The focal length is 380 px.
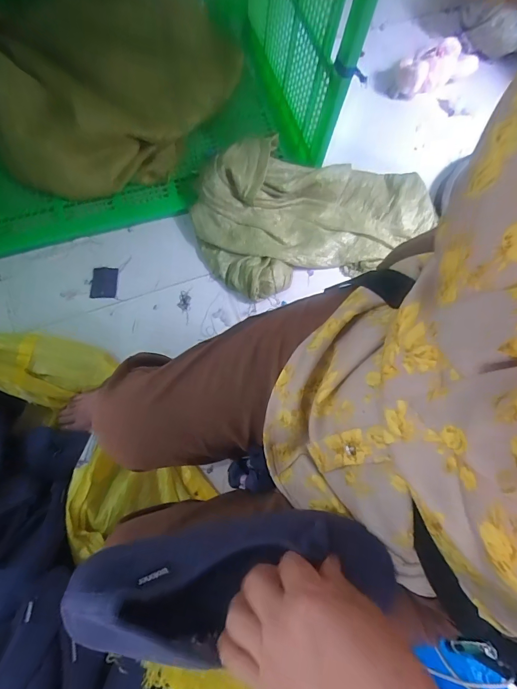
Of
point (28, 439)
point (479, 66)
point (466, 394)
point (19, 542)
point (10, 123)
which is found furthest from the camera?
point (479, 66)

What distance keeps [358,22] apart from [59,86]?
610mm

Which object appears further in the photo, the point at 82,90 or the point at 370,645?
the point at 82,90

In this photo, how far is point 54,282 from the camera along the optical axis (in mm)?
894

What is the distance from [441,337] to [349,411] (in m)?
0.124

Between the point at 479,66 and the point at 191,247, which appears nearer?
the point at 191,247

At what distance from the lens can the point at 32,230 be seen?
93.3 centimetres

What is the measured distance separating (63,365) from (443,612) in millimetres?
727

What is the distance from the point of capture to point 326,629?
8.06 inches

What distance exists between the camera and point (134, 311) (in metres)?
0.892

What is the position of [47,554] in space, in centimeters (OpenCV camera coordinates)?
(-34.9, 34.8, 56.9)

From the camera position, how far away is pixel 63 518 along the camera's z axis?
60.6 cm

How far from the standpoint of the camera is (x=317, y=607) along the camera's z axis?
0.693 ft

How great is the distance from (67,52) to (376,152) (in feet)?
2.693

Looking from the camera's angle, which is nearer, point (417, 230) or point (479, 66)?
point (417, 230)

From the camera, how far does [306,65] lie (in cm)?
92.4

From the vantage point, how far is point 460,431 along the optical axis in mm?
193

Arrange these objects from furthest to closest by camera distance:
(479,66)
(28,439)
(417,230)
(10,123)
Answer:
(479,66)
(417,230)
(10,123)
(28,439)

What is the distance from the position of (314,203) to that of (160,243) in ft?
1.309

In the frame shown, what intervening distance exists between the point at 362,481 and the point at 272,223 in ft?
2.527

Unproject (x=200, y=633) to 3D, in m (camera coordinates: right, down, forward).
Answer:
(-0.047, 0.230, 0.276)

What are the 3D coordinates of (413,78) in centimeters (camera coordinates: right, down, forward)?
(42.3, -72.6, 114.1)

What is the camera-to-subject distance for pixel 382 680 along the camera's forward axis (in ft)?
0.619
